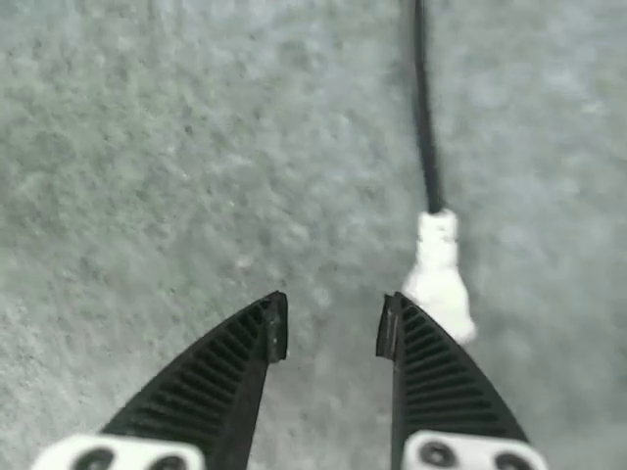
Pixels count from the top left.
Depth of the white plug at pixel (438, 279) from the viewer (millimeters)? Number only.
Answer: 135
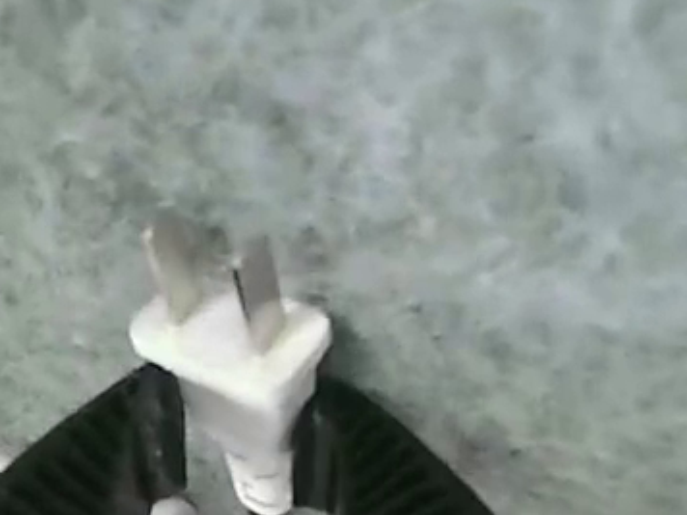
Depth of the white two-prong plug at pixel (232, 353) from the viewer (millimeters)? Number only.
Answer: 105
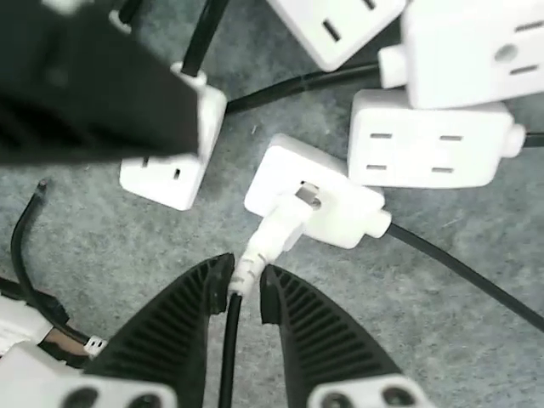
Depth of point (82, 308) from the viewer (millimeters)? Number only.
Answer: 222
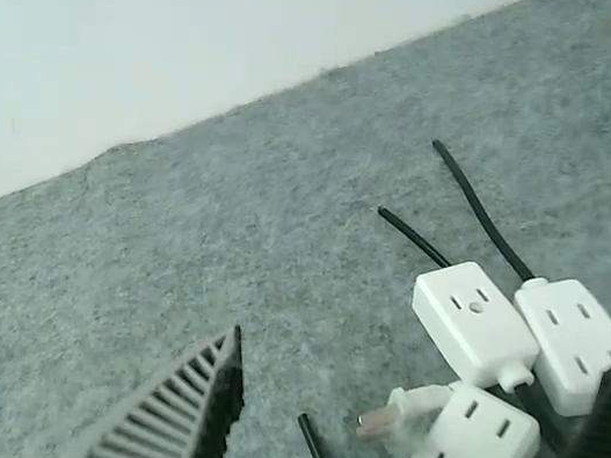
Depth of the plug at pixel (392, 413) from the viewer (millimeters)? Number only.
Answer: 186
